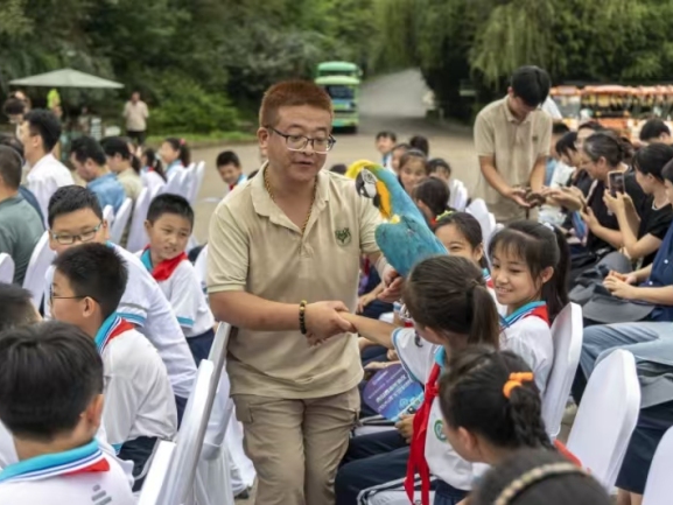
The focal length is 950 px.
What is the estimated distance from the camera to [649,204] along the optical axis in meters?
4.97

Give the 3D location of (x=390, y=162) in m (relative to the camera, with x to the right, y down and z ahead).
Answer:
(0.43, -0.73, 7.73)

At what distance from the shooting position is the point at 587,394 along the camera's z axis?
105 inches

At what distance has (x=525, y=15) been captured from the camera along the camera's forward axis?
24.1 meters

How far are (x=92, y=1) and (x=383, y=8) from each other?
26.7 ft

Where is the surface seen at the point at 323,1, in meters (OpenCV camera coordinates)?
(-0.47, -9.26, 35.25)

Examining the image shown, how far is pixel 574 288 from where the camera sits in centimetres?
503

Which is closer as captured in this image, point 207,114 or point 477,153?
point 477,153

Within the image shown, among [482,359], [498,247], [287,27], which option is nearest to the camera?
[482,359]

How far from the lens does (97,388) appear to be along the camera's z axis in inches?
78.5

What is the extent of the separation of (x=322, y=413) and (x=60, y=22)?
76.2 ft

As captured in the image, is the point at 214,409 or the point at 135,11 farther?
the point at 135,11

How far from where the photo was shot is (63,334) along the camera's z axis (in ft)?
6.59

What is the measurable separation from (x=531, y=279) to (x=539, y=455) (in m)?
1.59

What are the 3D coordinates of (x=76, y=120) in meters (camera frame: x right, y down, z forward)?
(-5.17, -2.62, 18.94)

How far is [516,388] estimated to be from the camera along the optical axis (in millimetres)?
1910

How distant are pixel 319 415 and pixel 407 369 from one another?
396mm

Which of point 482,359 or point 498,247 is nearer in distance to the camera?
point 482,359

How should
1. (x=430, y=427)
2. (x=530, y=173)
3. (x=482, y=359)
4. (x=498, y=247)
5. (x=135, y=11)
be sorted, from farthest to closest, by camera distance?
(x=135, y=11)
(x=530, y=173)
(x=498, y=247)
(x=430, y=427)
(x=482, y=359)

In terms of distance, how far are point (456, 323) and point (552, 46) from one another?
23317mm

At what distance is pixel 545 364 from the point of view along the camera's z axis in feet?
9.01

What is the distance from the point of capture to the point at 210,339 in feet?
13.2

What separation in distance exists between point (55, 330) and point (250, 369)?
0.97 metres
